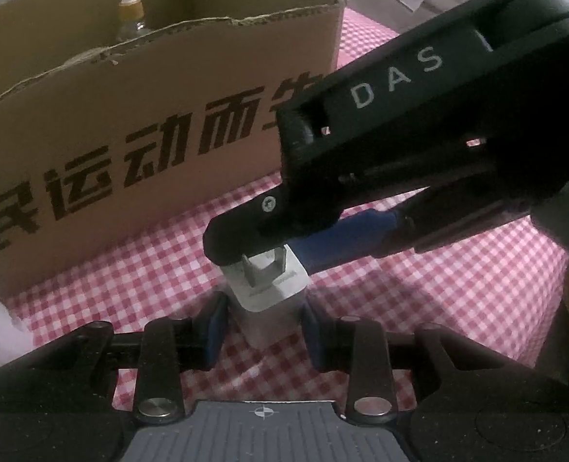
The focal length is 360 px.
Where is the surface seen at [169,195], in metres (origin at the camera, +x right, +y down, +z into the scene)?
(-0.060, -0.018, 0.184)

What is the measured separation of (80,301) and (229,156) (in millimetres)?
110

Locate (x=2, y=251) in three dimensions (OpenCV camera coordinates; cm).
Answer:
(-13.4, 1.1, 13.7)

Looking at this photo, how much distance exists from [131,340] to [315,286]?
0.351ft

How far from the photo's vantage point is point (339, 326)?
10.4 cm

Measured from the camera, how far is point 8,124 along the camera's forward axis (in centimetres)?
10.2

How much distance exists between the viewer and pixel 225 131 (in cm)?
17.4

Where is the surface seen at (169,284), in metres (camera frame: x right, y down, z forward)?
(-0.058, 0.027, 0.176)

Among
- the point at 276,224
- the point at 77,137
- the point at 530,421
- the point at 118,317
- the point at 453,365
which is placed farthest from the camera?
the point at 118,317

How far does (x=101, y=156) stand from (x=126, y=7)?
16.5 cm

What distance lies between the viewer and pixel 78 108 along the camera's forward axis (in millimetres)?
118

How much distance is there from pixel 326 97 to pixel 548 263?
0.21 m

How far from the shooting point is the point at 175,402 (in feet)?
0.21

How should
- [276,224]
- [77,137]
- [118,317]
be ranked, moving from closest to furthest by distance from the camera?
1. [276,224]
2. [77,137]
3. [118,317]

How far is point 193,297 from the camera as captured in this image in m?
0.17

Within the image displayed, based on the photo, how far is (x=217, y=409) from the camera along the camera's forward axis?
6.3 centimetres

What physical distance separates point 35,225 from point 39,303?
0.05m

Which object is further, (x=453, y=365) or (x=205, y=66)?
(x=205, y=66)

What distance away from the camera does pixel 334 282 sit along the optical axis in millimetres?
184

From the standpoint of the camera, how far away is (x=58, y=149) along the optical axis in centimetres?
12.4

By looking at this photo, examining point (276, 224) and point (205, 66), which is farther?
point (205, 66)

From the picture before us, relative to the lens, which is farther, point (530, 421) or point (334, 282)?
point (334, 282)

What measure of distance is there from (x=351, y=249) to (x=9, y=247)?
0.16 metres
